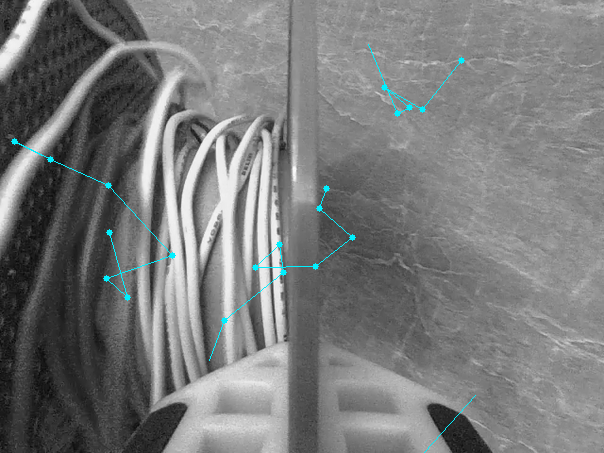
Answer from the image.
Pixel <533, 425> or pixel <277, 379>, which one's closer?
pixel <277, 379>

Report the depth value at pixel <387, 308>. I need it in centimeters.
21.1cm

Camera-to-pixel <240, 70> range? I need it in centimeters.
27.8cm

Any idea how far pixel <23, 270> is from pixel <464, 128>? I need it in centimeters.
20.8cm

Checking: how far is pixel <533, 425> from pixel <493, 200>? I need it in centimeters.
11.2cm

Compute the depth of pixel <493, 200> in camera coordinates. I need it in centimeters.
19.6cm

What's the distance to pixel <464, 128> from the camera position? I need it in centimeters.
20.6cm

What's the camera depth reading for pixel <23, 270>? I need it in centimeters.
9.8cm

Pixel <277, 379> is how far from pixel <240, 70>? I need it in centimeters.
25.6cm

